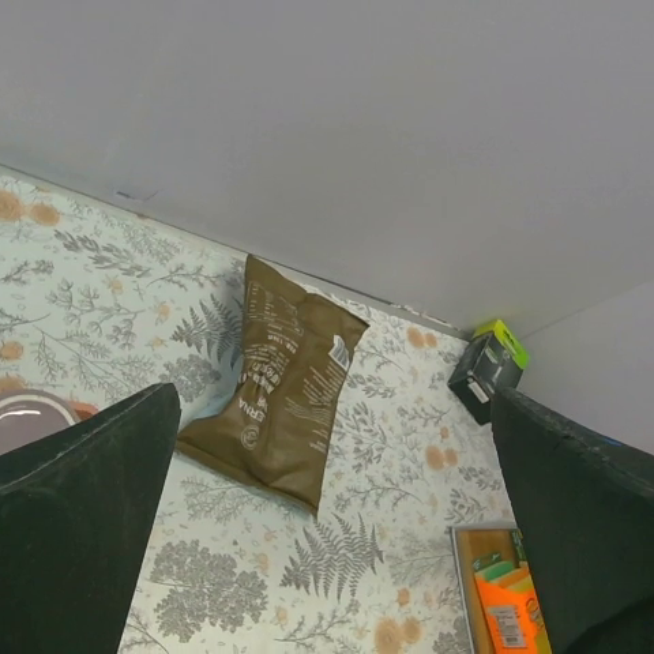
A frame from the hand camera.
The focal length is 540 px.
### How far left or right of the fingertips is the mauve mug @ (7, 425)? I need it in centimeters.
left: 24.0 centimeters

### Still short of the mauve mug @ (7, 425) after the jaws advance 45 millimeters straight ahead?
yes

